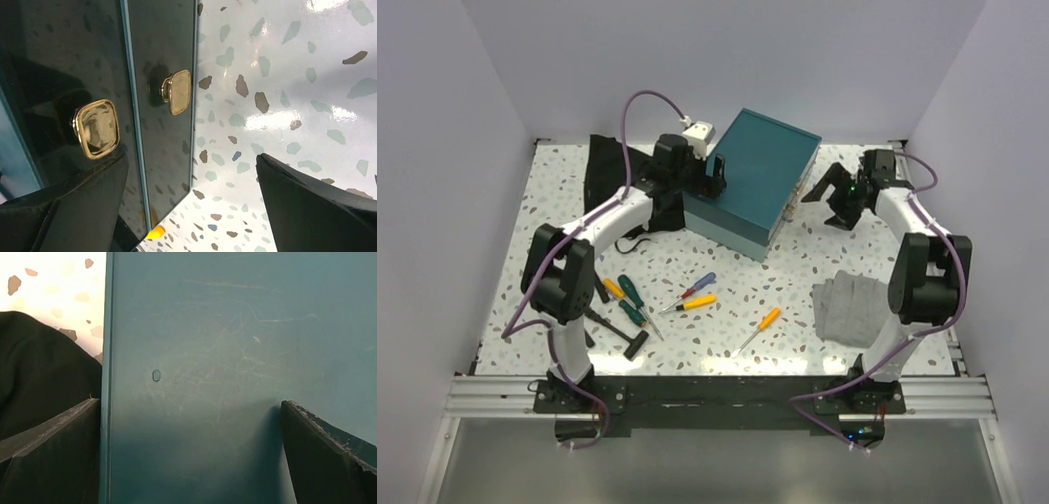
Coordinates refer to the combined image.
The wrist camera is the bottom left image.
* **the black fabric bag located at (5, 368) along-axis offset from the jaw tips (mm):** 79
* **lateral correction for the black fabric bag located at (5, 368):** left
